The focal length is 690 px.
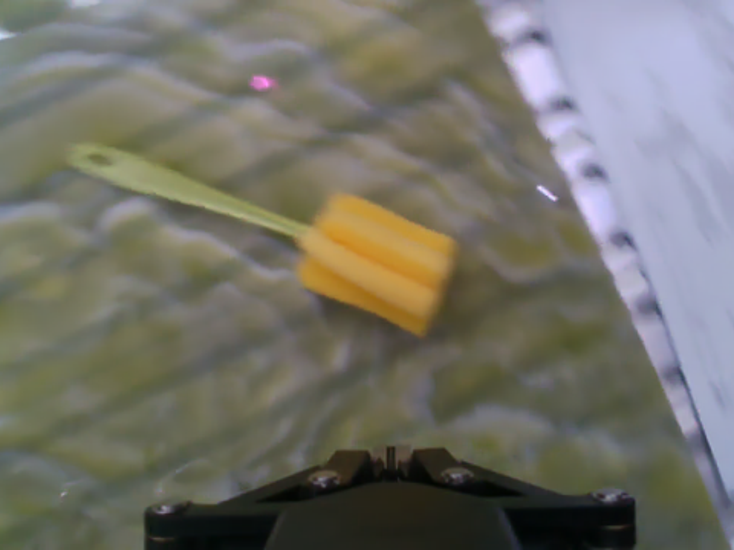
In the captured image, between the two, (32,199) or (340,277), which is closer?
(340,277)

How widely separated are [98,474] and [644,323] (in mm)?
309

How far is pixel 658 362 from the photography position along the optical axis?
0.39m

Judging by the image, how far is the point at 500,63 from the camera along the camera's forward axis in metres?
0.38

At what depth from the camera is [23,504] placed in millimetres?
378

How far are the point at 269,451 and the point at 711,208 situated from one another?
0.28 m

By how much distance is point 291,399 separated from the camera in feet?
1.25

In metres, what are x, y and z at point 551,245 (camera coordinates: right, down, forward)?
(0.103, -0.017, 0.382)

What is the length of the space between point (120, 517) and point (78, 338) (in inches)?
3.85

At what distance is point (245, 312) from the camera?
378mm

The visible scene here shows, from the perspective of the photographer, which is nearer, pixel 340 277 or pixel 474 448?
pixel 340 277

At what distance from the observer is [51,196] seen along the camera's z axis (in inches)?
14.71

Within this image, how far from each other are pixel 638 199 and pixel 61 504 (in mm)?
355

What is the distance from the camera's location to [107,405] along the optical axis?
378 millimetres

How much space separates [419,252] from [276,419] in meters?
0.12

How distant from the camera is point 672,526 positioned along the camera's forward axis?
15.17 inches

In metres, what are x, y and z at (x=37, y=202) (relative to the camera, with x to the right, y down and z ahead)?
(-0.172, -0.038, 0.374)

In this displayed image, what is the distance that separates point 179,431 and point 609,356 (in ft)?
0.79

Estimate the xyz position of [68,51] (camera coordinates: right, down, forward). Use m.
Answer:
(-0.156, -0.117, 0.371)

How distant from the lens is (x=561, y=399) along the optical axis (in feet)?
1.26
